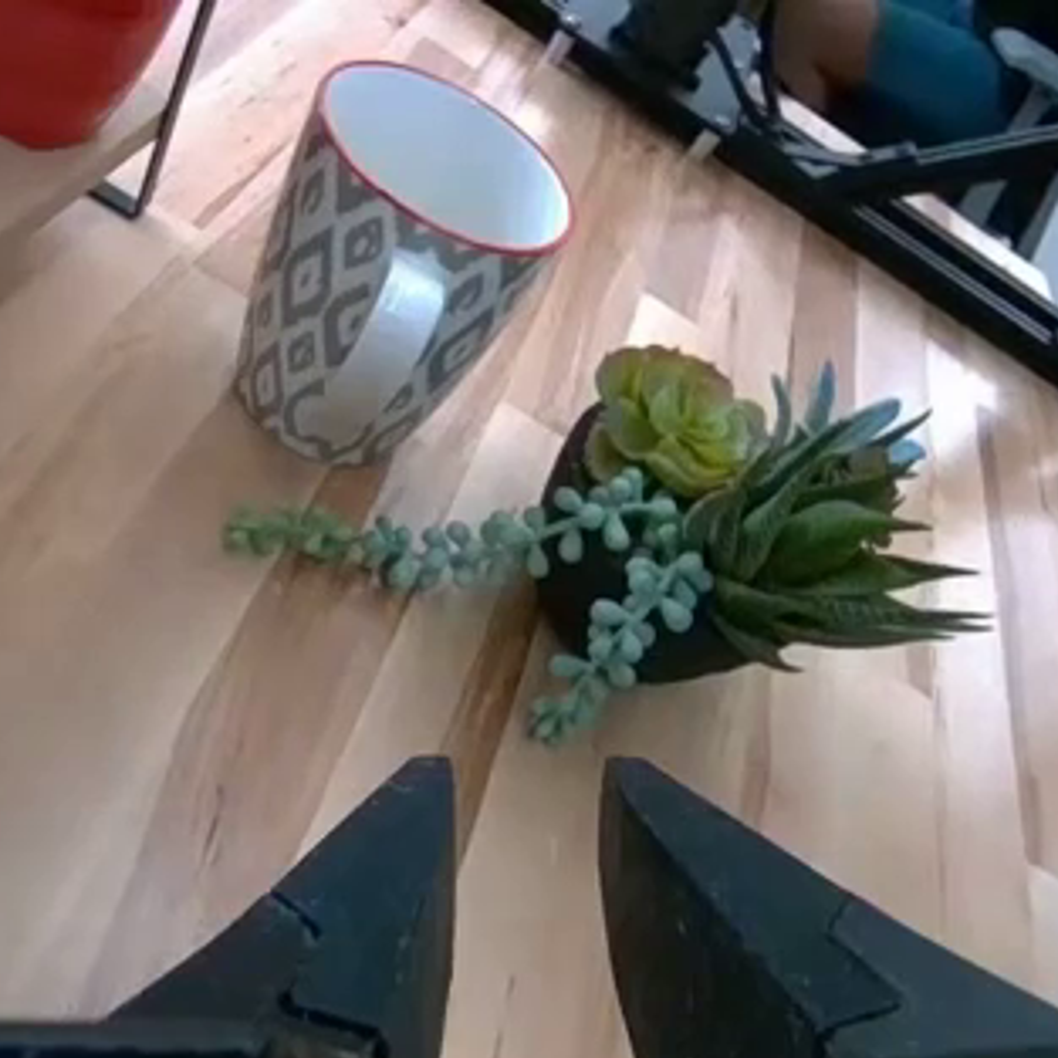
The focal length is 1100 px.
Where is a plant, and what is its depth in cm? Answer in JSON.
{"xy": [677, 427], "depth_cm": 34.4}
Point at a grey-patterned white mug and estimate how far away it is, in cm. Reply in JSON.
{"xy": [339, 390], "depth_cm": 32.1}
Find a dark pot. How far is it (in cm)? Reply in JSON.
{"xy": [684, 657], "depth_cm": 33.7}
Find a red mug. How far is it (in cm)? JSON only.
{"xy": [21, 65], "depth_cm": 30.9}
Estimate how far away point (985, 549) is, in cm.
56.0
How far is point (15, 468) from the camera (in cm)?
31.6
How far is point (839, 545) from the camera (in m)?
0.30
